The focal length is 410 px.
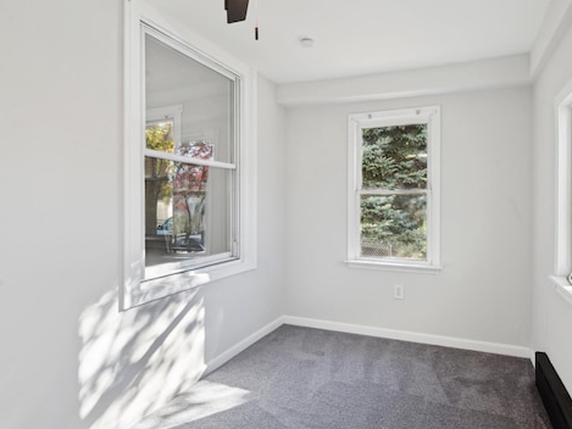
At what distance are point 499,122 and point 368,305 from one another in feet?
6.85

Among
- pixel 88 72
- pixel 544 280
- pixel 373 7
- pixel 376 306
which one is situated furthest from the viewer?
pixel 376 306

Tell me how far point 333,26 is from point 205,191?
1.54 meters

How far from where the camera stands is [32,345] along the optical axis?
1.86 meters

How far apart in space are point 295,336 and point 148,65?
2.78 m

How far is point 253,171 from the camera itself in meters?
3.76

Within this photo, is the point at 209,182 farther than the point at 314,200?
No

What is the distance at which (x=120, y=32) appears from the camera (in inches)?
90.6

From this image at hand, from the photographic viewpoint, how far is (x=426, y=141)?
395 cm

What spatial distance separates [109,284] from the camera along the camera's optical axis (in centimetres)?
226

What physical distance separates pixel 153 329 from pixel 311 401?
1155 millimetres

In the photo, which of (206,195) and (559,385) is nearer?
(559,385)

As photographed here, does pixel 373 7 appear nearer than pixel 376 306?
Yes

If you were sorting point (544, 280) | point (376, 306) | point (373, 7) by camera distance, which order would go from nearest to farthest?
1. point (373, 7)
2. point (544, 280)
3. point (376, 306)

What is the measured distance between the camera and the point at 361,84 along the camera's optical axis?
393 cm

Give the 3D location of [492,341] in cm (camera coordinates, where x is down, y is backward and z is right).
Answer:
(114, -370, 184)

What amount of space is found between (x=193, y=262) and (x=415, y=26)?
2325 mm

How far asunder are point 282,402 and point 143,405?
0.89 meters

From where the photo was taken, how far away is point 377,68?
372 cm

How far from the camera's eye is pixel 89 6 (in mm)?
2115

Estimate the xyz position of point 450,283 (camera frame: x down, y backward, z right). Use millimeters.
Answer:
(641, -3841, 1531)

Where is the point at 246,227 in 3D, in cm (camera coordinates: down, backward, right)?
(12, -371, -36)

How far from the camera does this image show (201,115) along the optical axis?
124 inches
